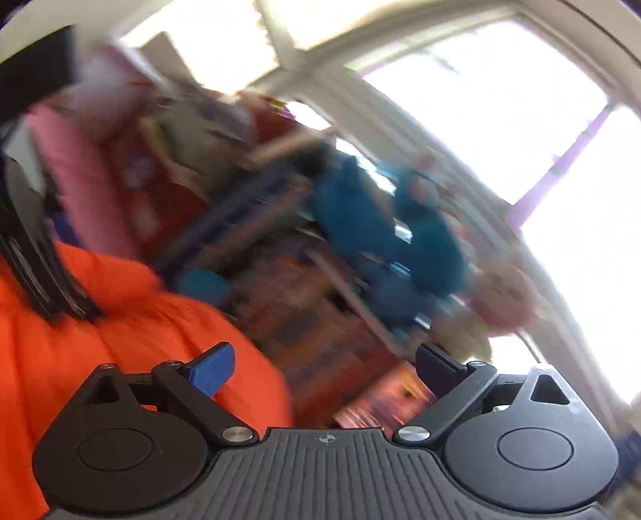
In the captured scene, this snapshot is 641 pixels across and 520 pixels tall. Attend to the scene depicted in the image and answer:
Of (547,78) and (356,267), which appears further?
(547,78)

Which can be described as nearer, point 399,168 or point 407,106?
point 399,168

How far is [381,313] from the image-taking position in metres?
0.42

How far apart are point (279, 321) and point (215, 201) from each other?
0.20m

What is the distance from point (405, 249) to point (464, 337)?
6.38 inches

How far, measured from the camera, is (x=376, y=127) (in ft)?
2.16

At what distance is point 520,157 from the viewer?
0.58m

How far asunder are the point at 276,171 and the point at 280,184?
2.1cm

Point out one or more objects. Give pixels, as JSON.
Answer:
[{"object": "jacket", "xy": [132, 340]}]

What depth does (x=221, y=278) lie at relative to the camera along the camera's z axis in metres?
0.41

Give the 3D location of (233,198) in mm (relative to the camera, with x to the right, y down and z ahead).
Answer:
(-139, -115, 424)

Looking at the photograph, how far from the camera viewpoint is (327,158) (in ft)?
1.43

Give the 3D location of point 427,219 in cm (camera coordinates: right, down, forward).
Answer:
(14.7, -8.2, 42.1)

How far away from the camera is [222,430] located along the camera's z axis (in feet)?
0.19

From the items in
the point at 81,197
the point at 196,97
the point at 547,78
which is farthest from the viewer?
the point at 547,78

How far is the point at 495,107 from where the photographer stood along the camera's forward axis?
0.63 meters

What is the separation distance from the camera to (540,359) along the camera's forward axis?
19.44 inches

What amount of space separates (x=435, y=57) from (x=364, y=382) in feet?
3.02
